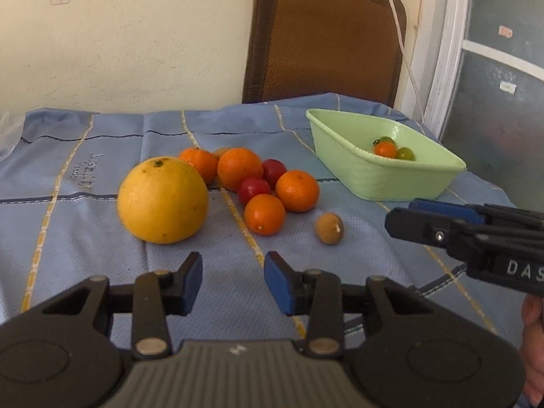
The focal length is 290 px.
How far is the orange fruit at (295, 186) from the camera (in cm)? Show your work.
Real span ≈ 3.7 cm
Opposite edges: (286, 172), (310, 209)
Span in the image = √((310 - 286)² + (209 - 172)²) = 44 px
Distance = focal length · real span / span in the image = 290 · 3.7 / 44 = 24.4 cm
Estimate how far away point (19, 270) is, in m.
0.151
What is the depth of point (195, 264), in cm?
12.7
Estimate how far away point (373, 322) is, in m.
0.073
